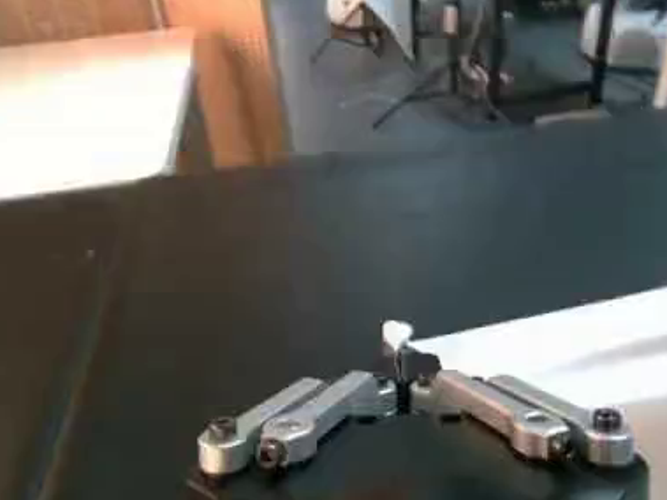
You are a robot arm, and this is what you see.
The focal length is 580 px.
Operator: how far the surface at 185,439 from the surface at 349,32
Roughly is fine.
Robot: 3.90 meters
Operator: how far the surface at 636,161 from the surface at 615,187
Roughly is fine.
Robot: 0.05 meters
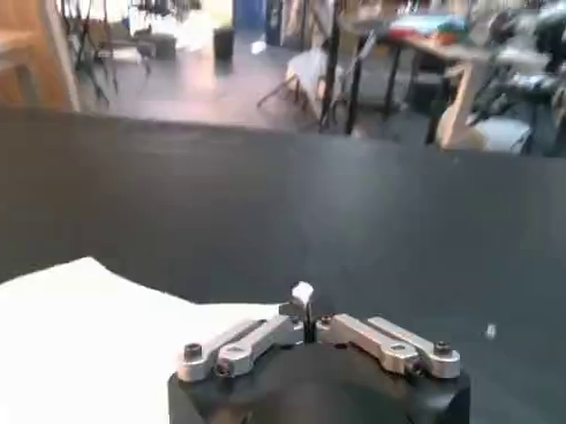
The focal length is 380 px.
Operator: how far the surface at 185,293 from the surface at 235,236
Roughly is fine.
Robot: 0.07 meters
Operator: how far the surface at 76,369 from the surface at 46,403
Roughly is fine.
Robot: 0.02 meters
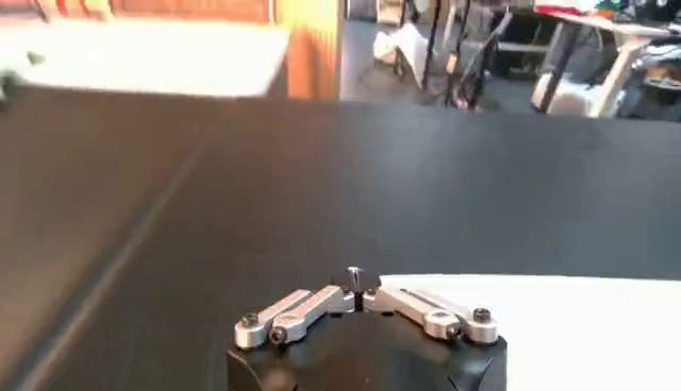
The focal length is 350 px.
Operator: how far the surface at 145,233 from the surface at 365,193
Roughly is fine.
Robot: 0.20 meters
Operator: how far the surface at 234,61 from the surface at 597,112
Roughly is fine.
Robot: 1.70 meters
